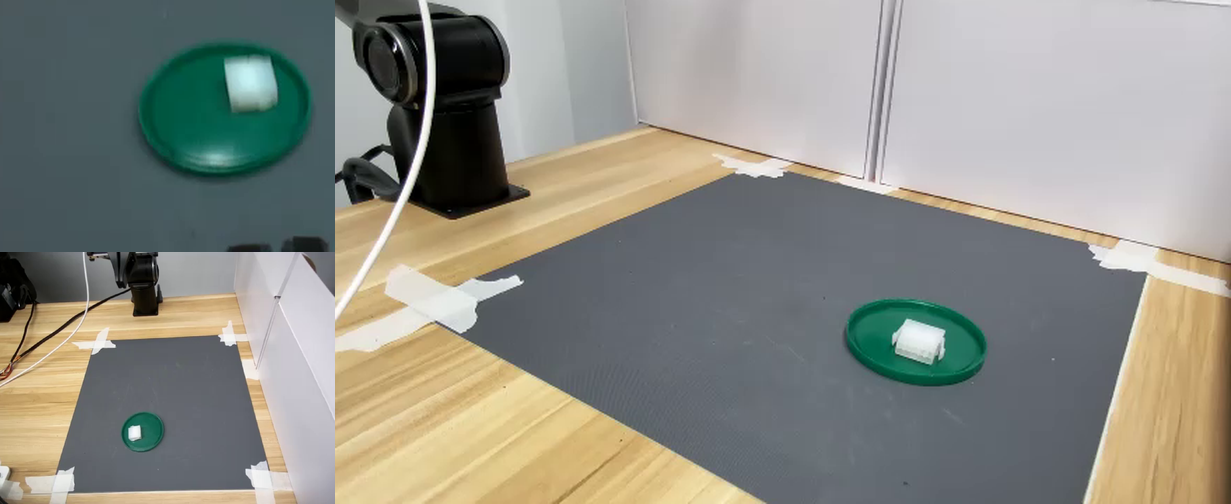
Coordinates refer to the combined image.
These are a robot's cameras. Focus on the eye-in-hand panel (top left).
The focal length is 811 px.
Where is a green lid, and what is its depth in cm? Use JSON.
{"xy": [223, 110], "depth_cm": 41.5}
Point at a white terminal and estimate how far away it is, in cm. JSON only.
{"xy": [251, 86], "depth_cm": 42.2}
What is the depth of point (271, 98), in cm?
41.6
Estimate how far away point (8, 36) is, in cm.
46.8
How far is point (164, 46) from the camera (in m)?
0.454
